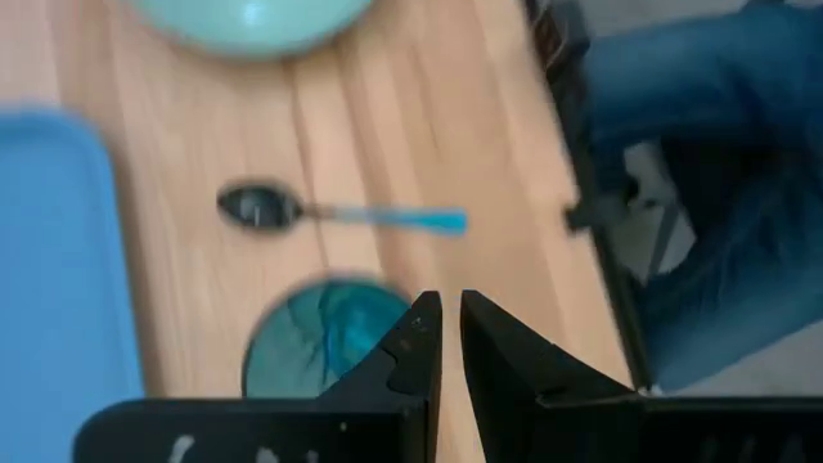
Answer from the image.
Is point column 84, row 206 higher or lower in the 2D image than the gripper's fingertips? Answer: Higher.
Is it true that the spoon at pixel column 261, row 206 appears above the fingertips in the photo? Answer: Yes.
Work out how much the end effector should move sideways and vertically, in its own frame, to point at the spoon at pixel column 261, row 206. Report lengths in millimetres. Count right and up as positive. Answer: -134, -36
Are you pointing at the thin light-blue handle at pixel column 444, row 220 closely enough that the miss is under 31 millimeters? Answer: No.
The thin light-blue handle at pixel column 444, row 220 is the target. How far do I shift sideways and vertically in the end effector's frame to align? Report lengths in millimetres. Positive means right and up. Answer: 14, -54
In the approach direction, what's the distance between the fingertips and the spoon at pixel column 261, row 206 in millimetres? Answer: 225
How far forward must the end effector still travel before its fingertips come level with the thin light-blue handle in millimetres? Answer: 243
